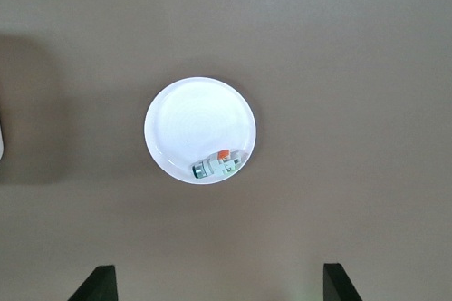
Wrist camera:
EE-frame delta to the white plate @ <197, 118>: Left by 2.4 inches / up by 2.0 inches / forward by 17.0 inches.
